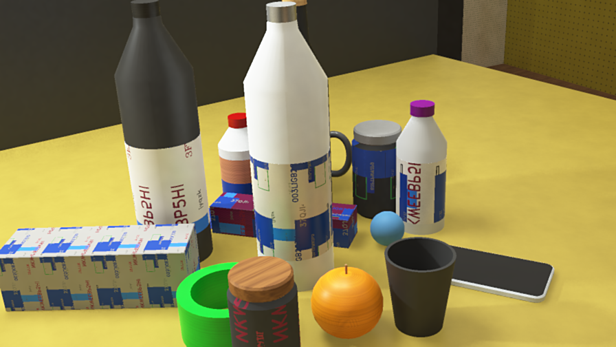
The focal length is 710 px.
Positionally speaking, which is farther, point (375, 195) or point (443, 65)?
point (443, 65)

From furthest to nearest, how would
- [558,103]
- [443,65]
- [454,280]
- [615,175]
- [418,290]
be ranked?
1. [443,65]
2. [558,103]
3. [615,175]
4. [454,280]
5. [418,290]

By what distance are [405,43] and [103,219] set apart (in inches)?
38.06

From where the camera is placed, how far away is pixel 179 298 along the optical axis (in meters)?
0.706

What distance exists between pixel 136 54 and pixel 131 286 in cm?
25.1

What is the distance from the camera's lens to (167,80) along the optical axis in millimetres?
768

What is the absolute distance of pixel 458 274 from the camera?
0.799m

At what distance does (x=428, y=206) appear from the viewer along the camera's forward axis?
89.0cm

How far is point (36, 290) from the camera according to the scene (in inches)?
30.46

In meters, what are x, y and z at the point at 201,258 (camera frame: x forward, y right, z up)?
(0.866, -0.130, -0.104)

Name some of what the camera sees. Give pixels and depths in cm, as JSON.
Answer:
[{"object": "box", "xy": [97, 266], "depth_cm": 76.0}, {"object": "bottle", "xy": [162, 128], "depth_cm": 78.5}, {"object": "jar", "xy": [375, 166], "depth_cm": 91.5}]

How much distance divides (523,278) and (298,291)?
0.250 meters

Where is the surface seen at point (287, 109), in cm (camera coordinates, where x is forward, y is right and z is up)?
(71.2, -2.0, 6.4)

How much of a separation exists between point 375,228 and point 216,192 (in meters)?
0.292

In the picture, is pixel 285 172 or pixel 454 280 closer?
pixel 285 172

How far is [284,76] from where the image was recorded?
0.706 metres

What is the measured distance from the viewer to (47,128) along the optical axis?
1.299 meters

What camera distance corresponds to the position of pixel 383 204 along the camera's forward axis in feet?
3.070
